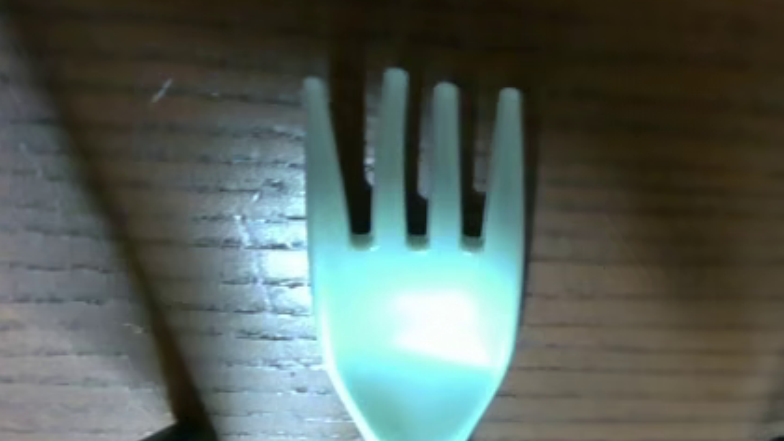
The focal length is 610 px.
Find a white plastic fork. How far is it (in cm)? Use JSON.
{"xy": [418, 296], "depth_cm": 7.3}
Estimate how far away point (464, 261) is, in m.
0.071
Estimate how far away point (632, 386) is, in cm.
9.5
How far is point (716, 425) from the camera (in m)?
0.101
